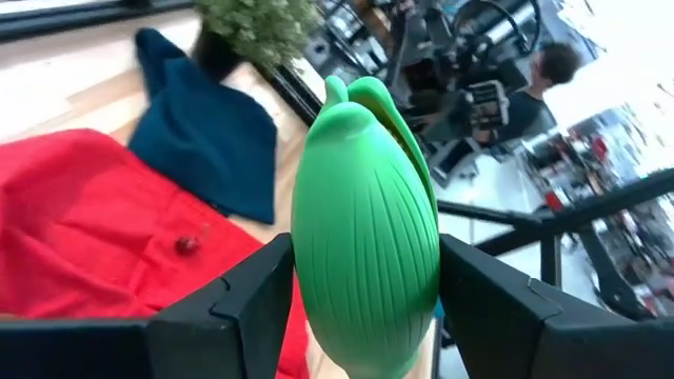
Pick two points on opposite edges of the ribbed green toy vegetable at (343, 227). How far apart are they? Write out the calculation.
Physical size: about 3.8 cm
Edge pixels: (292, 227), (437, 227)
Apparent size = 437 - 292 = 145 px
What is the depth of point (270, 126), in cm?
57.6
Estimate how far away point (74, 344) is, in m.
0.035
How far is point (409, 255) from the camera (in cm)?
8.3
